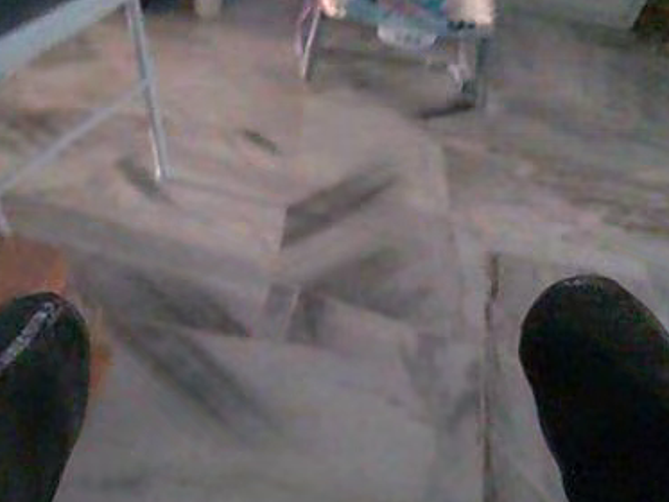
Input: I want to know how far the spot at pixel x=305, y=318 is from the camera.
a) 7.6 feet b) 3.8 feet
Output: b) 3.8 feet
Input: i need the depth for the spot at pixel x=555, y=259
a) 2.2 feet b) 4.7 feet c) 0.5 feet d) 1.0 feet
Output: b) 4.7 feet
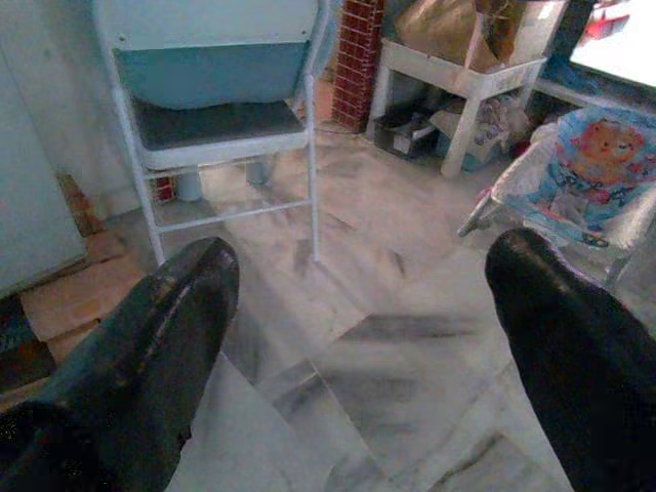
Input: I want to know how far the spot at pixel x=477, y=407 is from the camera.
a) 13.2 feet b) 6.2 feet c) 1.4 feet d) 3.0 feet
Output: d) 3.0 feet
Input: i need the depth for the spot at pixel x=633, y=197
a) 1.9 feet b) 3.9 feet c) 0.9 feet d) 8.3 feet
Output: b) 3.9 feet
